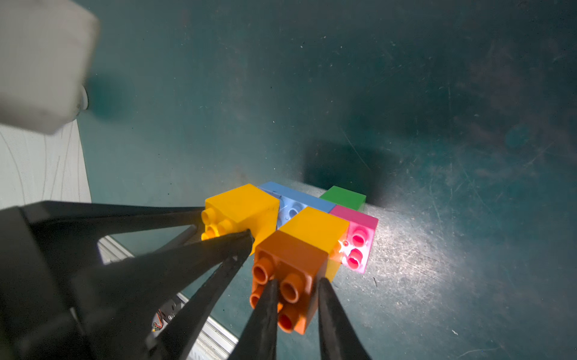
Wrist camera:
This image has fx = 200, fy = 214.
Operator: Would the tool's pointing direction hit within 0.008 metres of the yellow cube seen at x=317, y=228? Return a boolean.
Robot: False
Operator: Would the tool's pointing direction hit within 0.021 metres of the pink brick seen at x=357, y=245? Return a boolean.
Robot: False
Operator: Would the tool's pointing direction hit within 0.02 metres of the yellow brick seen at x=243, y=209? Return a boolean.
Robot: False
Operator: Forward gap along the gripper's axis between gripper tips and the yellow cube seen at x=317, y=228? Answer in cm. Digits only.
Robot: 2.6
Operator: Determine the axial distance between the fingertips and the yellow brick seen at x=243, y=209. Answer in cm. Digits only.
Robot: 4.4
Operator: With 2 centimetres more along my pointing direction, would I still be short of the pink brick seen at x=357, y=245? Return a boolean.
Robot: True
